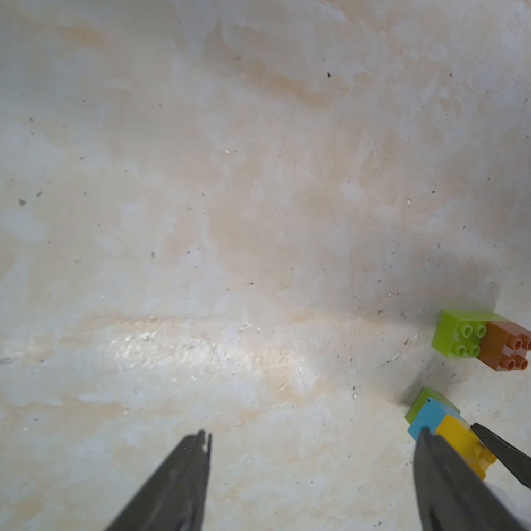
> Is the small green brick at (x=427, y=392) located at the right of the gripper, in this picture? Write 1 for yes and 0 for no.
1
> Determine the left-right offset of the lime-green brick at (x=458, y=335) from the fingertips. (in millimetres) A rough figure will do.
right: 122
> how far till the fingertips are even with the lime-green brick at (x=458, y=335)
(in millimetres) A rough figure will do. Number only.
154
> Depth estimate for the small green brick at (x=427, y=392), please. (in millimetres) A rough figure will do. Number only.
298
